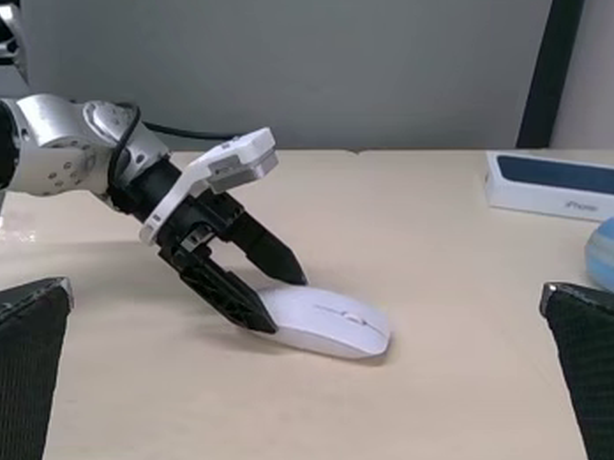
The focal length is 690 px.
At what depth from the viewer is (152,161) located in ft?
1.59

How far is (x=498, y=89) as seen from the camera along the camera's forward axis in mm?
903

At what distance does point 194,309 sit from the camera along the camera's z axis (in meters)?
0.49

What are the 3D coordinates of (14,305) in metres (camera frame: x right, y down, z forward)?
(-0.036, 0.009, 0.082)

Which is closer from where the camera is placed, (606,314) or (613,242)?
(606,314)

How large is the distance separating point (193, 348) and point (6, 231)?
205 mm

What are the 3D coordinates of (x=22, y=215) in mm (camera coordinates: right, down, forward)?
(-242, -12, 571)

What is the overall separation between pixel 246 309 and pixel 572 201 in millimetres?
407

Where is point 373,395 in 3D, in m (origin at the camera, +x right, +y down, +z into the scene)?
(0.041, 0.105, 0.441)

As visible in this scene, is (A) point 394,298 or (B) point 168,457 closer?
(B) point 168,457

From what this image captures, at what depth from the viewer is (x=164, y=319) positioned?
47.3cm

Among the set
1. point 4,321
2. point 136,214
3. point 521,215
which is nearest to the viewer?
point 4,321

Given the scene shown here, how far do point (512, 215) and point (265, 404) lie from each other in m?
0.39

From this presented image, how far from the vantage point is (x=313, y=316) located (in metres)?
0.48

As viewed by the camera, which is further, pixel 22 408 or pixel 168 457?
pixel 168 457

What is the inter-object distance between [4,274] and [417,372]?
0.980ft

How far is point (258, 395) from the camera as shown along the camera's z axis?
16.73 inches

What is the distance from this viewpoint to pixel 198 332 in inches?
18.43

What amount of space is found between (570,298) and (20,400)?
0.07 m

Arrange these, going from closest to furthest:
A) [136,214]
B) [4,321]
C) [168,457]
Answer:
[4,321]
[168,457]
[136,214]

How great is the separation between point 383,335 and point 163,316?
153 mm

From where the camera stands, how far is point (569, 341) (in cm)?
10.0

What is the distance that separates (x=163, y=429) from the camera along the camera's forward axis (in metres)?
0.39
